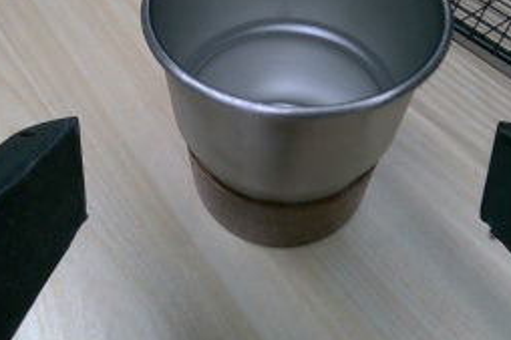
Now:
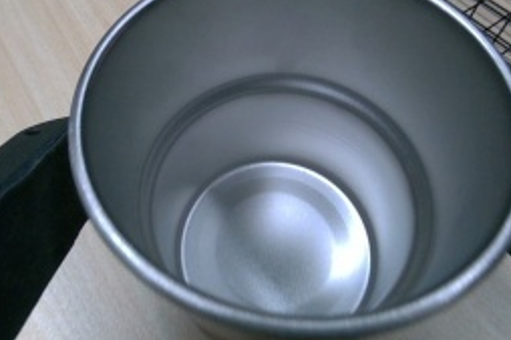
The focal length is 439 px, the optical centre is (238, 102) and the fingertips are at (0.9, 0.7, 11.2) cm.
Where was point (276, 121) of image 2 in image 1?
[277, 61]
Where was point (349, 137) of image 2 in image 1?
[330, 69]
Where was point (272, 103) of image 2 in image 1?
[274, 46]
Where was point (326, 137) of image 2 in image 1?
[314, 73]
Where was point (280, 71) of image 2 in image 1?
[281, 16]
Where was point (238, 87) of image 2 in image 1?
[249, 30]
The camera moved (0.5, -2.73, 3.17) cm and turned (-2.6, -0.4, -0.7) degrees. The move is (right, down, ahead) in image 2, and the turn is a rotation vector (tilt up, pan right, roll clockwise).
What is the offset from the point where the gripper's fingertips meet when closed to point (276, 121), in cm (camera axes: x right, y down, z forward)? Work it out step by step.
Match in image 1: (277, 61)
Lens distortion: small
Corrected for the turn = (277, 61) rotated by (2.6, 0.4, 0.7) degrees = (281, 41)
Shift in y = 41 - 121 = -80 px
Pixels from centre = 41 - 102 = -61 px
Depth = (focal length * move down - pixels from centre * move ahead) / shift = (439 * (-2.73) - (-61) * 3.17) / (-80) = (-1198.47 - (-193.37)) / (-80) = -1005.1 / (-80) = 12.6 cm
Right of the camera = (x - centre x) * depth / focal length = (276 - 238) * 12.6 / 439 = 1.1 cm
Down from the camera = (y - centre y) * depth / focal length = (121 - 102) * 12.6 / 439 = 0.5 cm
Offset = (right, down, depth) - fingertips = (1.1, 0.5, 12.6) - (0.9, 0.7, 11.2) = (0.2, -0.2, 1.4) cm
Would the fingertips close on that exact spot? maybe
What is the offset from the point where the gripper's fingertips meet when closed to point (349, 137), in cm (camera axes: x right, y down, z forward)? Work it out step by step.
Match in image 1: (330, 69)
Lens distortion: small
Corrected for the turn = (330, 69) rotated by (2.6, 0.4, 0.7) degrees = (334, 50)
Shift in y = 50 - 137 = -87 px
Pixels from centre = 50 - 102 = -52 px
Depth = (focal length * move down - pixels from centre * move ahead) / shift = (439 * (-2.73) - (-52) * 3.17) / (-87) = (-1198.47 - (-164.84)) / (-87) = -1033.63 / (-87) = 11.9 cm
Right of the camera = (x - centre x) * depth / focal length = (349 - 238) * 11.9 / 439 = 3.0 cm
Down from the camera = (y - centre y) * depth / focal length = (137 - 102) * 11.9 / 439 = 0.9 cm
Offset = (right, down, depth) - fingertips = (3.0, 0.9, 11.9) - (0.9, 0.7, 11.2) = (2.1, 0.2, 0.7) cm
Would the fingertips close on that exact spot? maybe
